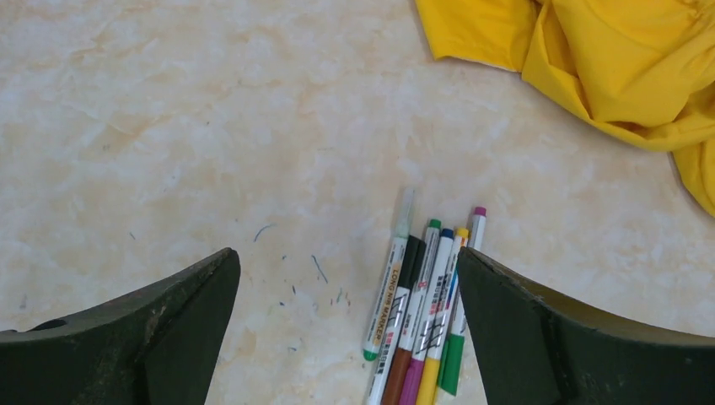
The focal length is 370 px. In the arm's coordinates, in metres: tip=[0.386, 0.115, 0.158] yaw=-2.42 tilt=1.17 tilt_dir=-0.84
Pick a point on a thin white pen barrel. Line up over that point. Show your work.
Thin white pen barrel: pixel (416, 305)
Where the gripper would land: (351, 285)
Gap right in the picture ≈ 0.048 m
Gap up in the picture ≈ -0.015 m
Picture right, in the arm's axes = (cos(yaw), sin(yaw)) = (cos(-2.42), sin(-2.42)) = (-0.751, -0.661)
Picture up, in the arm's axes = (-sin(yaw), cos(yaw)) = (0.661, -0.751)
Move = gap right × picture right + gap up × picture up = 0.048 × (-0.751, -0.661) + (-0.015) × (0.661, -0.751) = (-0.046, -0.020) m
Target = tip + move = (0.386, 0.115) + (-0.046, -0.020) = (0.340, 0.095) m
Distance to move = √((-0.046)² + (-0.020)²) = 0.050 m
Lined up to begin with (within 0.02 m)? 0.050 ≥ 0.02, so no
